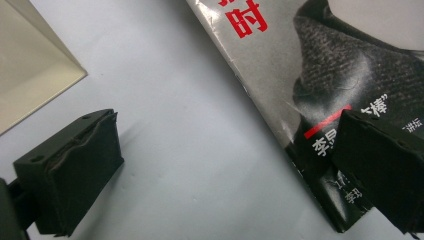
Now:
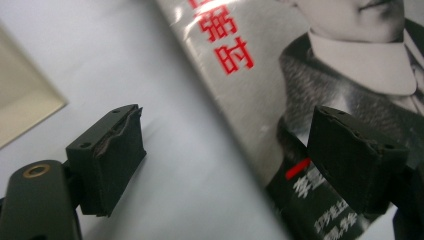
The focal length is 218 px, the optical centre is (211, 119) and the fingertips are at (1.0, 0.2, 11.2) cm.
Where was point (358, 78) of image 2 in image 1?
[380, 35]
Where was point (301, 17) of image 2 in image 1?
out of view
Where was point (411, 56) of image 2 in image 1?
out of view
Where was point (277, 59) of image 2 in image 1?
[291, 21]
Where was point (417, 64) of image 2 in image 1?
out of view
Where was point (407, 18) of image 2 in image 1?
out of view
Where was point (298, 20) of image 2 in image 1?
out of view
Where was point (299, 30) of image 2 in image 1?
out of view
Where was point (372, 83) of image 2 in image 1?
[395, 39]
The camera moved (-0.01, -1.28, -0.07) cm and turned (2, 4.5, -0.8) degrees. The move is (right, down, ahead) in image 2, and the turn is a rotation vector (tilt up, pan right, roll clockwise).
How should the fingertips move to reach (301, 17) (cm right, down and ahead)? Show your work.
Same point in image 1: out of view, so can't triangulate
Depth ≈ 12.2 cm
Right of the camera = (x - centre x) × depth / focal length = (301 - 211) × 12.2 / 218 = 5.0 cm
Down from the camera = (y - centre y) × depth / focal length = (17 - 119) × 12.2 / 218 = -5.7 cm
Offset = (right, down, depth) - fingertips = (5.0, -5.7, 12.2) - (1.0, 0.2, 11.2) = (4.0, -5.9, 1.0) cm
Is that point where the fingertips would close? no
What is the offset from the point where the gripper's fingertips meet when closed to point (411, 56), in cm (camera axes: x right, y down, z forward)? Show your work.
Same point in image 1: out of view, so can't triangulate
Depth ≈ 13.0 cm
Right of the camera ≈ 12.1 cm
Down from the camera ≈ -3.8 cm
Offset = (right, down, depth) - fingertips = (12.1, -3.8, 13.0) - (1.0, 0.2, 11.2) = (11.1, -4.0, 1.8) cm
Is that point where the fingertips would close? no
